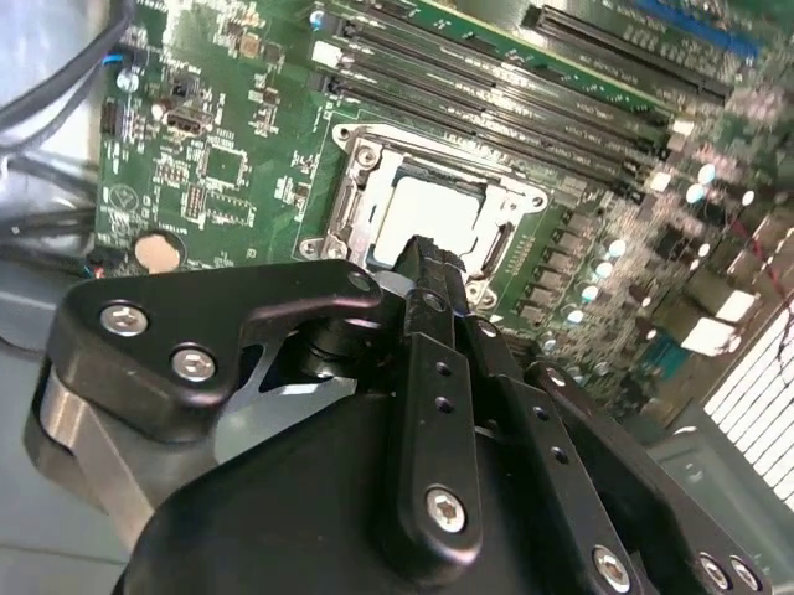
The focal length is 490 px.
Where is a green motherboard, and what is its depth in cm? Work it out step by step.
Pixel: (588, 149)
Edge pixels: (98, 206), (784, 206)
Span in pixels = 784 - 98 = 686 px
True span: about 31.3 cm
Depth = focal length * true span / span in pixels = 490 * 31.3 / 686 = 22.4 cm
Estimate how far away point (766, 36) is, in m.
0.177
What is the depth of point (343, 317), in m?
0.105
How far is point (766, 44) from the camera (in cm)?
18.9
